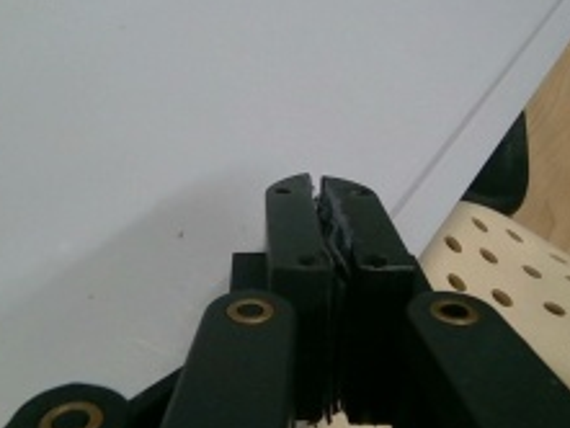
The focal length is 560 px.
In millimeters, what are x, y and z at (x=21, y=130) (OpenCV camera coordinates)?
(-52, -17, 108)

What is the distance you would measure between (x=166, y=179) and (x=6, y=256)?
34 mm

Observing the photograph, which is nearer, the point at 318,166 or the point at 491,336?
the point at 491,336

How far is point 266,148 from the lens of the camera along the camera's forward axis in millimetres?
124

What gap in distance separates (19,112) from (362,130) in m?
0.076

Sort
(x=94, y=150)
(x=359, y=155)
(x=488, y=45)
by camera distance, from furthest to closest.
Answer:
1. (x=488, y=45)
2. (x=359, y=155)
3. (x=94, y=150)

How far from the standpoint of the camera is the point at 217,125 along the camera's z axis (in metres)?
0.123

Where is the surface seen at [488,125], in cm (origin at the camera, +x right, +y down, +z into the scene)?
(5.2, -2.3, 14.6)

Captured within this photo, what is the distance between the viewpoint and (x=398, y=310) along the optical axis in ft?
0.255

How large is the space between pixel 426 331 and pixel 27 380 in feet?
0.205

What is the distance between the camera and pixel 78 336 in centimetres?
9.3

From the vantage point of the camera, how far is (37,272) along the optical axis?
96mm

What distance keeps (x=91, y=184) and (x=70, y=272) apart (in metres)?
0.019

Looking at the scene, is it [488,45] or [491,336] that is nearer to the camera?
[491,336]

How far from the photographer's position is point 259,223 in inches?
4.23

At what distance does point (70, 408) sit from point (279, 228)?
41mm

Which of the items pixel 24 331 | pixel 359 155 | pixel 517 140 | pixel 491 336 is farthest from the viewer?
pixel 517 140

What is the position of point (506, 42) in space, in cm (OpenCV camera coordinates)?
(6.5, -5.0, 16.6)

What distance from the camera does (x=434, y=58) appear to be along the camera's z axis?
0.154 m

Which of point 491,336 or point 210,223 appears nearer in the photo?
point 491,336

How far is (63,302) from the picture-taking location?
9.5 cm

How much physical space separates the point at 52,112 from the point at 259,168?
4.4cm

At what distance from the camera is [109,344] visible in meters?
0.094
